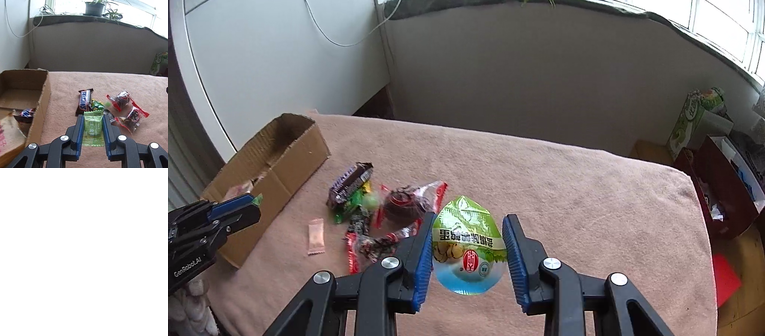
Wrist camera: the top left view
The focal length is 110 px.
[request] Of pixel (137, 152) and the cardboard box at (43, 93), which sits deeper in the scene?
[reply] The cardboard box at (43, 93)
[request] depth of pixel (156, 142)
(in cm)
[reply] 17.4cm
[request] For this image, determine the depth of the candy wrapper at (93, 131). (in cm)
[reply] 10.9cm
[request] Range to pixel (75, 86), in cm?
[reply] 31.1cm
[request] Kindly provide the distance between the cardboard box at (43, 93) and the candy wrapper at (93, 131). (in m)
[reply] 0.128m
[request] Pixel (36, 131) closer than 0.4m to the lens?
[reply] Yes
